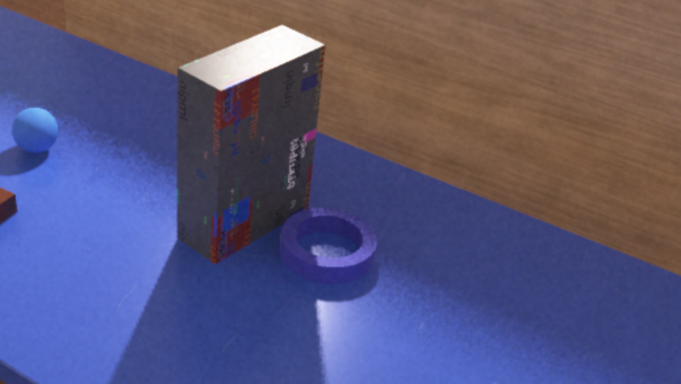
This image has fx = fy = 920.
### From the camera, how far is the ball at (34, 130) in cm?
Around 109.3 centimetres.

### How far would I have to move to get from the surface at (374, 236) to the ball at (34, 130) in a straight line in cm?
Just about 43.4 centimetres.

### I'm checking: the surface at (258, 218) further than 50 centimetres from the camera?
yes

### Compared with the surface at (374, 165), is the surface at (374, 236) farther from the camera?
no

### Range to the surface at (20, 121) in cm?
About 109.5 centimetres.

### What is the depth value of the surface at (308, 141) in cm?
Estimated at 102.7 centimetres.

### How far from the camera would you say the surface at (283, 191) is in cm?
Roughly 103.2 centimetres from the viewpoint.

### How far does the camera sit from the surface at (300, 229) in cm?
That's 103.7 centimetres.

